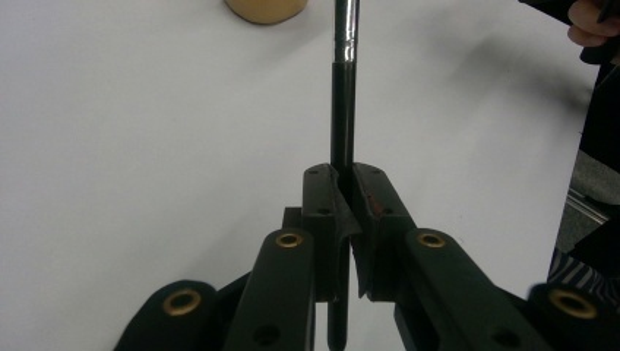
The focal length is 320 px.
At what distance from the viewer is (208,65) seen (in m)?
0.24

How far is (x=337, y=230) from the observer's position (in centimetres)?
7.7

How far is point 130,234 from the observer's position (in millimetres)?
167

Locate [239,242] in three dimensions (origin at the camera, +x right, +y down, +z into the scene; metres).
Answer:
(-0.040, 0.037, 0.176)

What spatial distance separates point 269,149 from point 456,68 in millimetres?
214

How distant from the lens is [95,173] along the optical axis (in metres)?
0.18

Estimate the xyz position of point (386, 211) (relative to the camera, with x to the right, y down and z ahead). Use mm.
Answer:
(19, 9, 81)

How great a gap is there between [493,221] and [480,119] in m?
0.10

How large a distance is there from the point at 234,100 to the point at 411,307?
0.647 ft

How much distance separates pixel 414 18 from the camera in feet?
1.12

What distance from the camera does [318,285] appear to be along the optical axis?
0.08 metres

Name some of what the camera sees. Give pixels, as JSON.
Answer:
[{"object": "pot", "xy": [265, 10]}]

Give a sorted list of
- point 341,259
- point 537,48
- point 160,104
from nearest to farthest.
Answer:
point 341,259
point 160,104
point 537,48

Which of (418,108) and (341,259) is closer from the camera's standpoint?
(341,259)

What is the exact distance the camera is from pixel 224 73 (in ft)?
0.80

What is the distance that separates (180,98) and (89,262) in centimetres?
11.9

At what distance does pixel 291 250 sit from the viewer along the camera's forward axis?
0.227ft

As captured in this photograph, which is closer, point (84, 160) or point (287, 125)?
point (84, 160)
